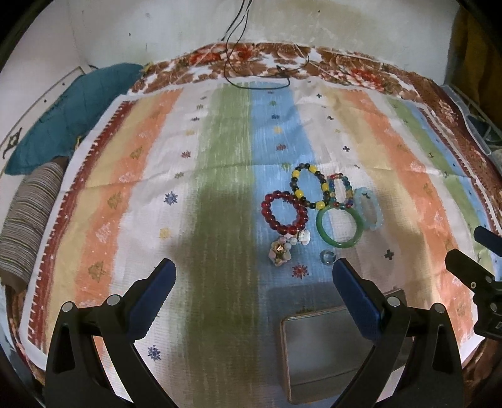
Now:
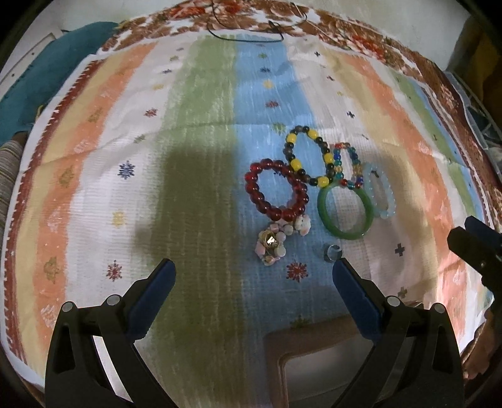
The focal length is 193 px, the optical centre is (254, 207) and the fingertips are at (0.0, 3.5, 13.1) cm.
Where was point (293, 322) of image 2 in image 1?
[299, 311]
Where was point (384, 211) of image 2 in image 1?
[372, 224]
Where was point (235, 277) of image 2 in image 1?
[254, 274]
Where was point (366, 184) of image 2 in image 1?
[358, 204]
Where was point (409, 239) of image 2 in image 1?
[398, 246]
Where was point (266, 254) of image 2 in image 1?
[276, 258]
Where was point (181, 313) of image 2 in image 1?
[211, 300]
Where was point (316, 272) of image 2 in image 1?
[315, 272]
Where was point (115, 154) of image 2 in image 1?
[160, 186]
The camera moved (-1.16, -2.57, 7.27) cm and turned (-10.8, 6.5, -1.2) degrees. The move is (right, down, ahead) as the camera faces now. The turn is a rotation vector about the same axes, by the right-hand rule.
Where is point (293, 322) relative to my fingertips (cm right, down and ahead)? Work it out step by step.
Match in image 1: (299, 311)
Lens distortion: noticeable, but triangulation still works here
Without the rotation = (299, 311) rotated by (10.8, -6.5, 1.2) degrees = (272, 267)
Shift in y = 267 - 322 = -55 px
Pixels from centre = 267 - 207 = 60 px
Depth = (focal length * move down - pixels from centre * move ahead) / shift = (193 * (-2.57) - 60 * 7.27) / (-55) = (-496.01 - 436.2) / (-55) = -932.21 / (-55) = 16.9 cm
Right of the camera ≈ 4.0 cm
Down from the camera ≈ 11.8 cm
From the fingertips = (right, down, depth) - fingertips = (4.0, 11.8, 16.9) - (0.0, 3.5, 13.1) = (4.0, 8.3, 3.8) cm
Between the fingers? no
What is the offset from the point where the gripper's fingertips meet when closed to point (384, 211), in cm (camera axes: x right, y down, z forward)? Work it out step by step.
Match in image 1: (372, 224)
Lens distortion: too large to triangulate
Estimated depth ≈ 21.0 cm
Right of the camera ≈ 16.8 cm
Down from the camera ≈ 0.5 cm
From the fingertips = (right, down, depth) - fingertips = (16.8, 0.5, 21.0) - (0.0, 3.5, 13.1) = (16.8, -3.0, 7.9) cm
Between the fingers? no
